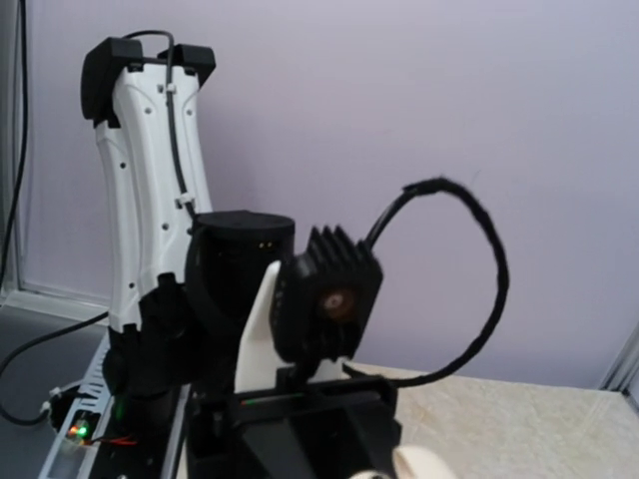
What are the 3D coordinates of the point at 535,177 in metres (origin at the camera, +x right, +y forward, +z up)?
(0.305, 0.667, 0.087)

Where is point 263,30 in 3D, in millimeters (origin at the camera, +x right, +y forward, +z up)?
(-60, 569, 245)

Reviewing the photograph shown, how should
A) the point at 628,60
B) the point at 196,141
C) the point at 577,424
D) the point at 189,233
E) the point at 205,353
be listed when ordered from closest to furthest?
the point at 205,353 < the point at 189,233 < the point at 196,141 < the point at 628,60 < the point at 577,424

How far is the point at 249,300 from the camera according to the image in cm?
27.6

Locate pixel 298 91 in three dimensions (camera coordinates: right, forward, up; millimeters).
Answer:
(-20, 604, 180)

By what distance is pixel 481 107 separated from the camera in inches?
24.44

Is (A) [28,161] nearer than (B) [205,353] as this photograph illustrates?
No

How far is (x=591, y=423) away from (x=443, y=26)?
62.1 cm

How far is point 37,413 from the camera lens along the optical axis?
1.670ft

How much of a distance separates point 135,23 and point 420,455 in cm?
56.7

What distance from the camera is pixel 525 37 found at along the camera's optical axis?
58.1 centimetres

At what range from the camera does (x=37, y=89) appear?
0.578m

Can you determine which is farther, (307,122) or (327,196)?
(327,196)

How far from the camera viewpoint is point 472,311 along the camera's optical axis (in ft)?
2.502

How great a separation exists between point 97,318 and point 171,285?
228mm

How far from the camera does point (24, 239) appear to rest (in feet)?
2.191

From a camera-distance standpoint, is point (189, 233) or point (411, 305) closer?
point (189, 233)

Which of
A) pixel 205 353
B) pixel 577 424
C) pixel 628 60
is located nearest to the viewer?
pixel 205 353

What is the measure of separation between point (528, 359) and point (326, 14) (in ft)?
2.086

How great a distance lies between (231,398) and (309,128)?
46.3 cm

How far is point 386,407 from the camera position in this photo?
21.4cm

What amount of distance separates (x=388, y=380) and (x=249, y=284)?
9.0 cm

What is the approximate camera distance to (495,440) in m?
0.638
